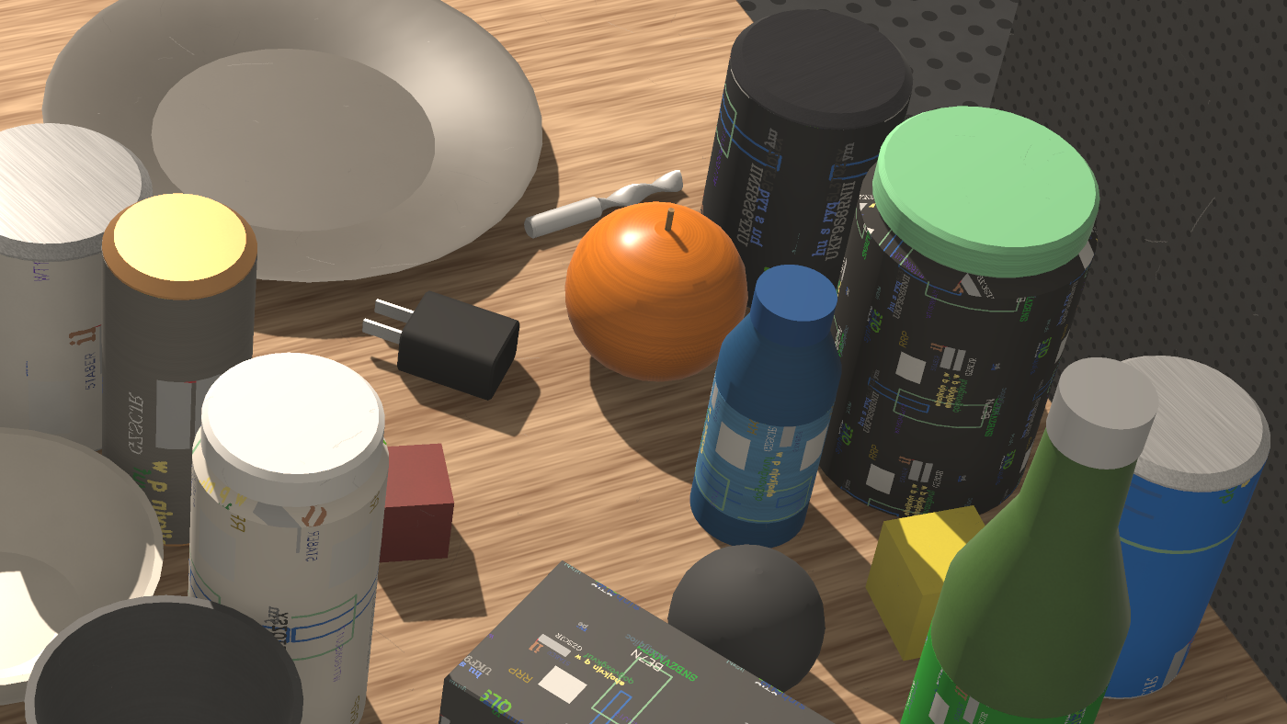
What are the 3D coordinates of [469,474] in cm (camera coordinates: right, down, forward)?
(-6.7, 4.4, 110.4)

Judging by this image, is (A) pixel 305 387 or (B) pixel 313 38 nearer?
(A) pixel 305 387

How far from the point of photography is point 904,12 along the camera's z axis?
2575 millimetres

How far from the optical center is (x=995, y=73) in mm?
2528

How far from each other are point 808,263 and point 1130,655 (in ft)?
0.728

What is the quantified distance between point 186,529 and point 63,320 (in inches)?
3.51

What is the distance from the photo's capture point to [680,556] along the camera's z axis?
3.570 feet

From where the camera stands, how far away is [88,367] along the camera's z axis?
1.049 metres

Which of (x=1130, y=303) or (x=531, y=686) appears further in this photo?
(x=1130, y=303)

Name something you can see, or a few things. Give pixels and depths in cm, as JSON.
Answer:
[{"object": "bottle", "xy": [1044, 571], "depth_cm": 87.3}, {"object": "plate", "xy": [313, 121], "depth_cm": 123.6}]

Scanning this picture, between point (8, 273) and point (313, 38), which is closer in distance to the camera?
point (8, 273)

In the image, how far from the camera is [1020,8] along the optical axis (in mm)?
1660

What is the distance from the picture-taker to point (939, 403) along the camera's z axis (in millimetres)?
1065

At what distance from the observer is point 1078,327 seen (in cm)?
168.2

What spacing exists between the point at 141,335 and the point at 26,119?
0.271 m

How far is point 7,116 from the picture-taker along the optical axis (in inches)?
47.99

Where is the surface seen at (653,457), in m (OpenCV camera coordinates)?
(0.004, 0.037, 1.124)

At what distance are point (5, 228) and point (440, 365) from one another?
193 mm
